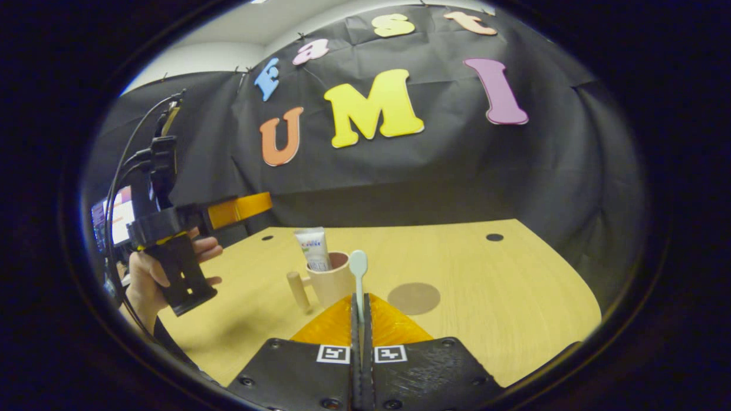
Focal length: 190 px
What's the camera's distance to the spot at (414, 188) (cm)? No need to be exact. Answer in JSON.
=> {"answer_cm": 58}
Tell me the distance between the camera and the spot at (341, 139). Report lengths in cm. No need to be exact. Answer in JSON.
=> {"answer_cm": 66}
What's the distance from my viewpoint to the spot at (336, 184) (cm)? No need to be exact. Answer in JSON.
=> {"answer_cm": 69}
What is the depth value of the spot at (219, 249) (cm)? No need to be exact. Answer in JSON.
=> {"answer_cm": 18}
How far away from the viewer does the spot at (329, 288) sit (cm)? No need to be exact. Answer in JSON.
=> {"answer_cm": 24}
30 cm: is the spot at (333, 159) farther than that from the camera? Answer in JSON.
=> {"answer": true}
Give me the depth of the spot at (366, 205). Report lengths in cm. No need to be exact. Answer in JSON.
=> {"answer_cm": 66}
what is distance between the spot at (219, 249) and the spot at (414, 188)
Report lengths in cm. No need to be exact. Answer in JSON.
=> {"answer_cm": 54}
